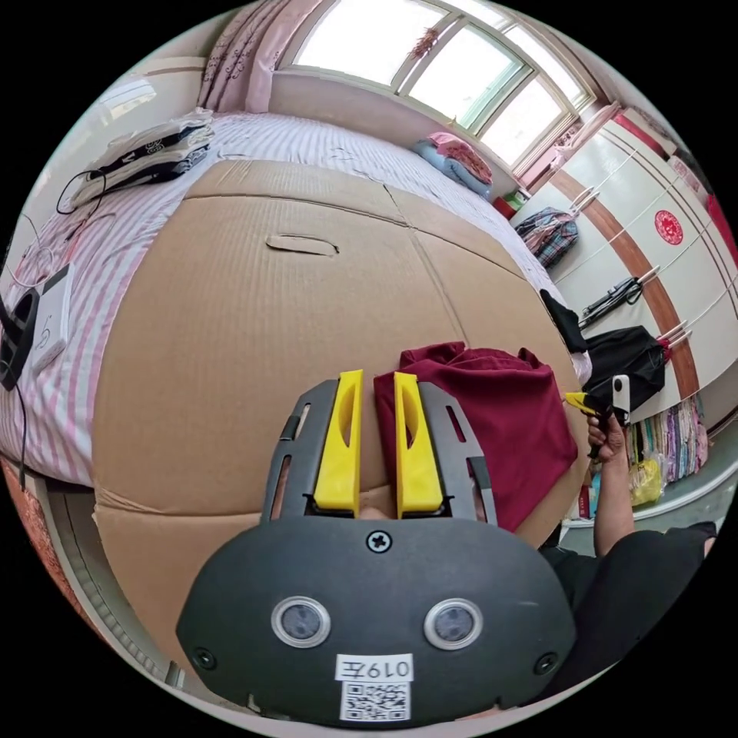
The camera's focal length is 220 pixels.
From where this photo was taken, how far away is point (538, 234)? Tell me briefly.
From where the picture was taken, point (538, 234) is about 2.16 meters away.
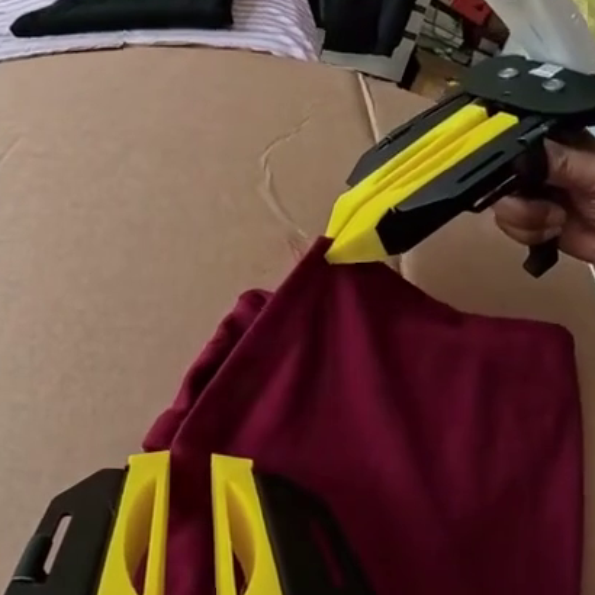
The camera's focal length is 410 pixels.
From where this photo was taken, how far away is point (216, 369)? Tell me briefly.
From where the picture was taken, point (216, 369) is about 0.34 meters away.
